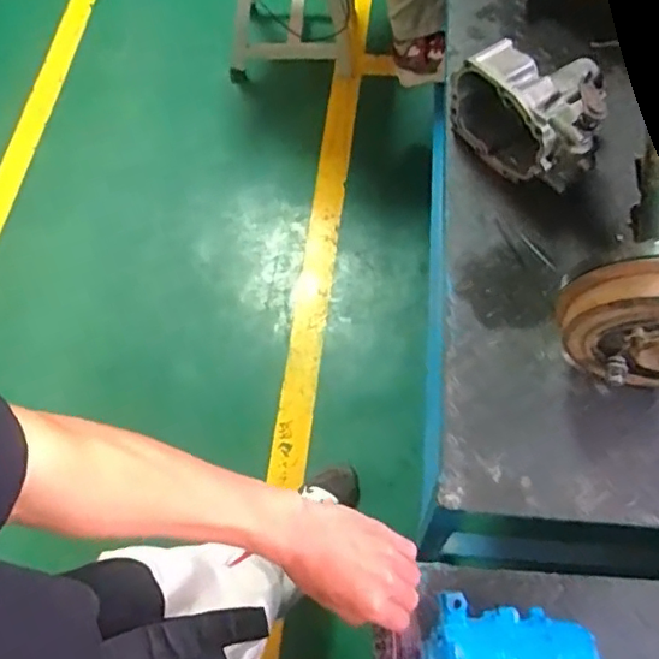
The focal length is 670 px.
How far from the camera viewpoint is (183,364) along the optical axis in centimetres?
175.9

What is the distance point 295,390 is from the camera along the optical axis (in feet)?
5.512

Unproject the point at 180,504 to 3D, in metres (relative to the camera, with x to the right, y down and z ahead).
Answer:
(-0.101, 0.119, 0.456)

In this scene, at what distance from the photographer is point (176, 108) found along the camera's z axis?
208.1cm

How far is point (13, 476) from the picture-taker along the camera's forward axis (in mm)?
360

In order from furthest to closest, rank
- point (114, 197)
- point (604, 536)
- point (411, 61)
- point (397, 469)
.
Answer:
1. point (114, 197)
2. point (411, 61)
3. point (397, 469)
4. point (604, 536)

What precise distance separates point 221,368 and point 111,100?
0.986m

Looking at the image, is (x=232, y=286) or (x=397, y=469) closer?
(x=397, y=469)

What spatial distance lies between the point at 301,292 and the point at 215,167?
0.500m

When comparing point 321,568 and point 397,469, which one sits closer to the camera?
point 321,568

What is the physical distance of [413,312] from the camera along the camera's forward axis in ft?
5.498

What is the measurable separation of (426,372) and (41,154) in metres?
1.379

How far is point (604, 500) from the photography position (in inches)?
31.36

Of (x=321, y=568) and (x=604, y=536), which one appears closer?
(x=321, y=568)

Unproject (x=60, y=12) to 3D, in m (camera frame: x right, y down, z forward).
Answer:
(-0.947, -1.116, 2.355)

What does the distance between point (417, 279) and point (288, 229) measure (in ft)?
1.355

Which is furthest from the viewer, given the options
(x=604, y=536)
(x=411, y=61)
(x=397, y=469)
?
(x=411, y=61)

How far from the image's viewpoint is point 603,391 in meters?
0.843

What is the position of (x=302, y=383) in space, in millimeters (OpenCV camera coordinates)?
(-68, 135, 1687)

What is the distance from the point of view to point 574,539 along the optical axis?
119.8 cm

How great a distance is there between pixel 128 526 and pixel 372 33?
6.647 ft

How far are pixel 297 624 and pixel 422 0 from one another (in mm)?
1411

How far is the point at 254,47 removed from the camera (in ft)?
6.686
